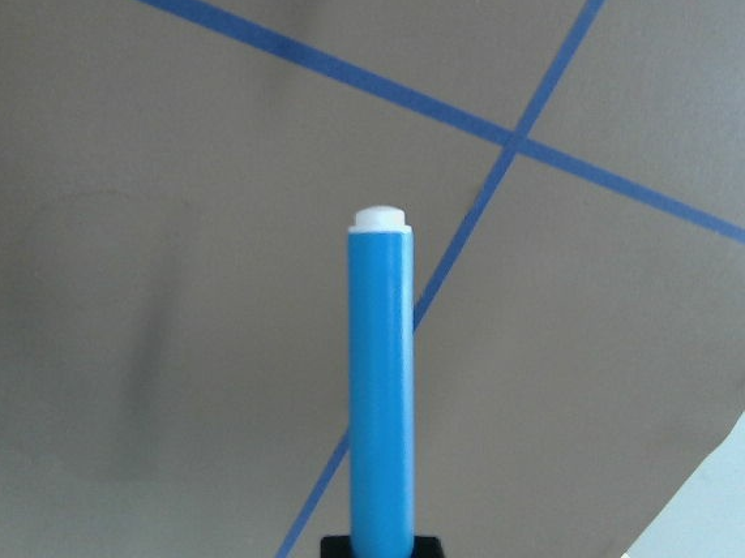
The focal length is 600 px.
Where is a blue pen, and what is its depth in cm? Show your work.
Location: (381, 248)
Opposite edges: (350, 381), (412, 381)
Size in the image = 412 - 350 = 62 px
Physical size: about 1.4 cm
Distance from the camera = focal length * physical size / size in the image = 600 * 1.4 / 62 = 13.5 cm
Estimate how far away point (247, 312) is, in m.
0.346
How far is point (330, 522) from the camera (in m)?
0.451
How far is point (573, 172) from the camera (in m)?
0.369
